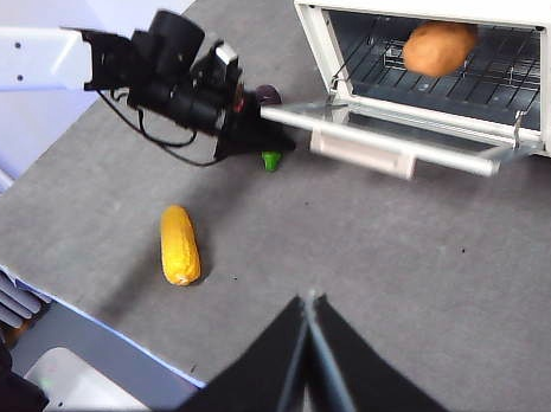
Q: Does the yellow corn cob measure wider than 6 centimetres across? Write 1 for yes and 0 for no.
A: 0
Q: Please report the distance between the lens and the yellow corn cob.
A: 66.2 centimetres
